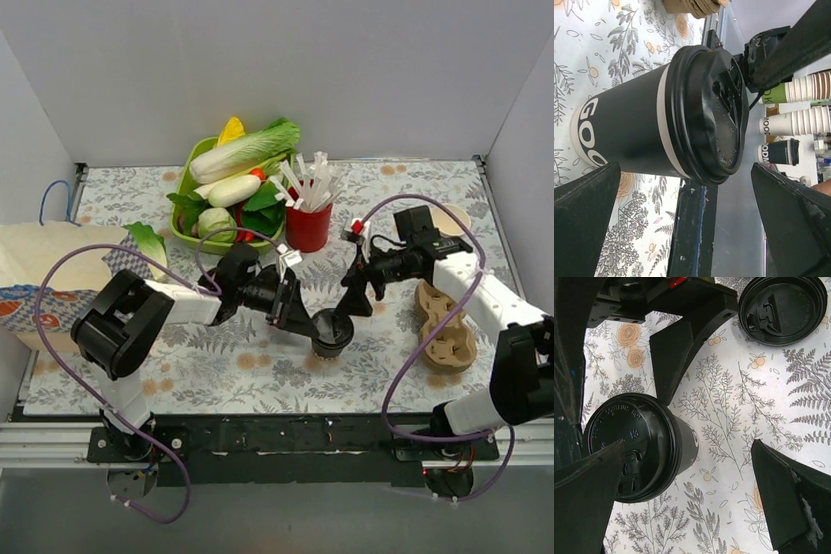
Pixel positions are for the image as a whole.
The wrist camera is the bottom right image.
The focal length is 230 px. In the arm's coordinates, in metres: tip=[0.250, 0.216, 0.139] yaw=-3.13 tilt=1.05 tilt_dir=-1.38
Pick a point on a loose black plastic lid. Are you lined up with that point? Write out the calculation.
Loose black plastic lid: at (782, 309)
Where the gripper would land, going straight down: (722, 449)
Gap right in the image ≈ 0.075 m
Gap up in the image ≈ 0.159 m
Image right, in the arm's axes = (cos(yaw), sin(yaw)) = (cos(-3.13), sin(-3.13)) = (-1.000, -0.012)
Image up, in the arm's axes = (-sin(yaw), cos(yaw)) = (0.012, -1.000)
Move = gap right × image right + gap up × image up = 0.075 × (-1.000, -0.012) + 0.159 × (0.012, -1.000) = (-0.073, -0.160) m
Goal = tip + move = (0.250, 0.216) + (-0.073, -0.160) = (0.177, 0.056) m
Length of the move = √((-0.073)² + (-0.160)²) = 0.176 m
Lined up (within 0.02 m)? 0.176 ≥ 0.02, so no
